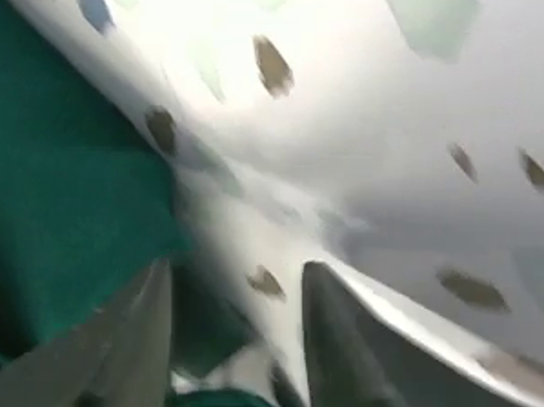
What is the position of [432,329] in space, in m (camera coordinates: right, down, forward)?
(0.032, 0.025, 0.145)

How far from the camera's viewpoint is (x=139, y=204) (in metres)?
0.172

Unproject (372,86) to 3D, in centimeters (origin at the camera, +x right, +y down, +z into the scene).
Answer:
(1.5, -1.8, 10.9)

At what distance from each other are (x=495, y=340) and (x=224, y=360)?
0.137 metres

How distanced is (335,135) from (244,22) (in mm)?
25

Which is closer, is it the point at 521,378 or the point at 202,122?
the point at 521,378

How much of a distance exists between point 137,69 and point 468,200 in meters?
0.090

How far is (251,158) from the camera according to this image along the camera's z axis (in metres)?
0.154

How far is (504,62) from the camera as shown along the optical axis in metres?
0.087

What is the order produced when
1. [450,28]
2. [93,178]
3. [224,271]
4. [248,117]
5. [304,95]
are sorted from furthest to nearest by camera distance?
[224,271] → [93,178] → [248,117] → [304,95] → [450,28]

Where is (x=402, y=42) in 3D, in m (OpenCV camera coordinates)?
(0.018, -0.022, 0.098)

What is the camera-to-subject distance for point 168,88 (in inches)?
6.38

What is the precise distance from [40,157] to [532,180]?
0.114 m

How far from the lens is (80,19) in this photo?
6.76 inches

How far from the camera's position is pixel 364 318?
0.109m

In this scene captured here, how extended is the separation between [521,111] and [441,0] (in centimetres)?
1.7

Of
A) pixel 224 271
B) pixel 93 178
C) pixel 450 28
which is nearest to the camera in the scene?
pixel 450 28

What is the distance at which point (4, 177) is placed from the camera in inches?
6.49

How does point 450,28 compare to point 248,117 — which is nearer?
point 450,28

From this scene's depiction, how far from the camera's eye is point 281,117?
0.134 meters

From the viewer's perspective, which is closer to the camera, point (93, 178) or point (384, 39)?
point (384, 39)

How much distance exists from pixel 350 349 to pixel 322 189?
0.157 feet

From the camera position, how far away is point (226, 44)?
0.430ft
